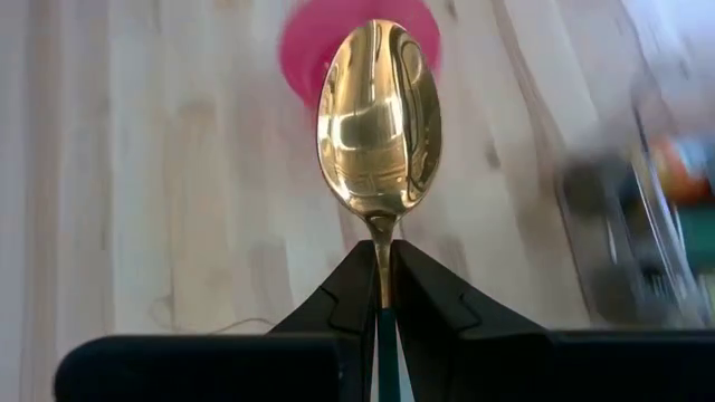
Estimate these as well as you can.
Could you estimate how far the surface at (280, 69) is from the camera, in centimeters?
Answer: 31.2 cm
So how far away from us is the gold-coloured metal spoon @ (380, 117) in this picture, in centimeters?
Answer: 9.9 cm
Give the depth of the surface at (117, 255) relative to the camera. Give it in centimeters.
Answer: 28.1 cm
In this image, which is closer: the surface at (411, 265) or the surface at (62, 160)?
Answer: The surface at (411, 265)
